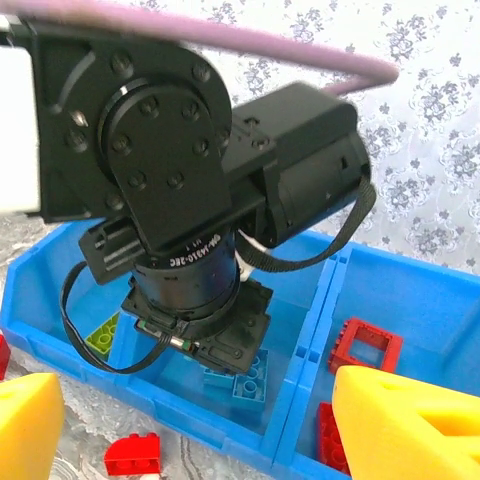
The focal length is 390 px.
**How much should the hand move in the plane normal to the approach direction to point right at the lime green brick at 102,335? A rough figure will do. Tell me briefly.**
You'd move 102 mm left and 211 mm down.

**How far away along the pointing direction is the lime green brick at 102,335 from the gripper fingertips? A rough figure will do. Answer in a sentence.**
The axial distance from the jaws to the lime green brick at 102,335 is 281 mm.

